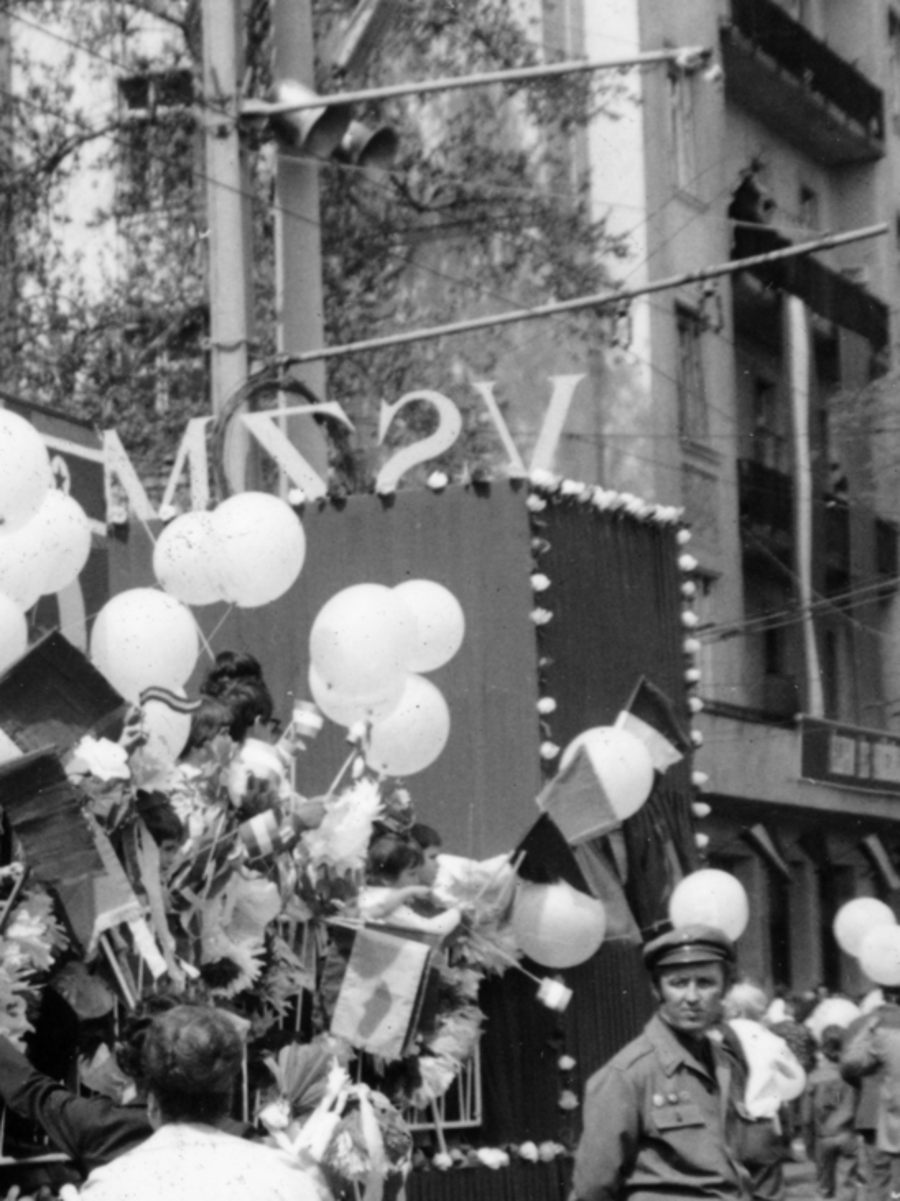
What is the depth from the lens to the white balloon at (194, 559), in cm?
970.3
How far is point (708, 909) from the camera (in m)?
12.117
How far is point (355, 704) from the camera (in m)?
9.758
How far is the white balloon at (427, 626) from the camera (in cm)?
992.2
